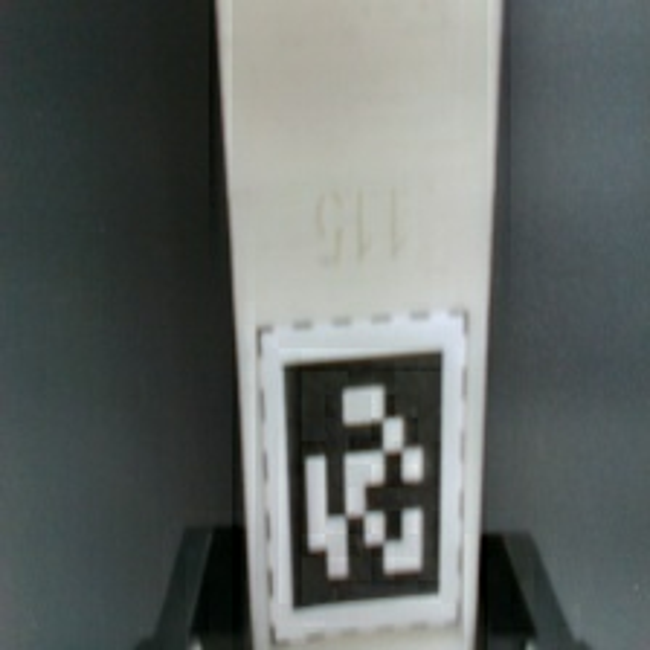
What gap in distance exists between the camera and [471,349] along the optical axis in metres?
0.053

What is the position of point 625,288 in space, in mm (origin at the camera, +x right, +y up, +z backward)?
(56, 3, -87)

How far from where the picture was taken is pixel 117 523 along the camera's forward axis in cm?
9.5

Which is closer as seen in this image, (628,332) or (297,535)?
(297,535)

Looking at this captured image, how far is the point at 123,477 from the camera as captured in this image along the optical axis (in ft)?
0.306

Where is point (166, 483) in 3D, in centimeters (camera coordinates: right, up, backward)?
(-3.3, -1.9, -9.4)

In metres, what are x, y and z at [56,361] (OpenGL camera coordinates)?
(-0.053, -0.005, -0.089)

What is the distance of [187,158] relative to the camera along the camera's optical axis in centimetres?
8.3

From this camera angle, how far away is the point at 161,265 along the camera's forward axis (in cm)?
8.6

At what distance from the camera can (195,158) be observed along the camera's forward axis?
0.271 feet

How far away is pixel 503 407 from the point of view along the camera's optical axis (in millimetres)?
91

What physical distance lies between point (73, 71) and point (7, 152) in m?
0.016

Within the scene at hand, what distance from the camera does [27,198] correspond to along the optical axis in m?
0.084

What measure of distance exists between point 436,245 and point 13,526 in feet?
0.309

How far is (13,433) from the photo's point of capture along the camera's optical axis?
92mm

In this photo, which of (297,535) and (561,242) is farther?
(561,242)

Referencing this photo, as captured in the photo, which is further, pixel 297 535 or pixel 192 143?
pixel 192 143

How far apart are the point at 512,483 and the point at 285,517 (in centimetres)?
5.7

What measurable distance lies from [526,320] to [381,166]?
5.0cm

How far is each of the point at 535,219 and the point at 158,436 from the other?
0.076 meters
